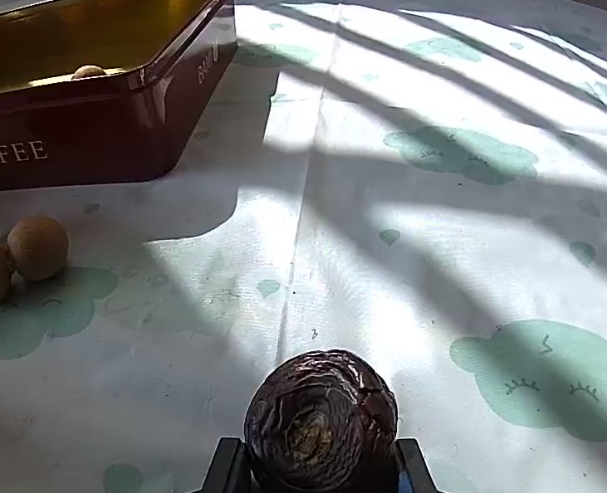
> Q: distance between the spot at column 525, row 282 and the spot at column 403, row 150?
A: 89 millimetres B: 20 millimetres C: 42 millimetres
A: 89 millimetres
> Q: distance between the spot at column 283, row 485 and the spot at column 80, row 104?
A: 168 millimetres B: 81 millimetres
A: 168 millimetres
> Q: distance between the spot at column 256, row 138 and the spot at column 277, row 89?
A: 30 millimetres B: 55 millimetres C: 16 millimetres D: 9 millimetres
B: 55 millimetres
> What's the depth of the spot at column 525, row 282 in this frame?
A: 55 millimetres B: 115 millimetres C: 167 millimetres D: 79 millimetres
C: 167 millimetres
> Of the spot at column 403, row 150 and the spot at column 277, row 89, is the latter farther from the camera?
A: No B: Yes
B: Yes
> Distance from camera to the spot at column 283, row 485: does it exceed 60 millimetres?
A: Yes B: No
A: Yes
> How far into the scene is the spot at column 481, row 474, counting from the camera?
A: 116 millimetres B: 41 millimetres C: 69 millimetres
A: 116 millimetres
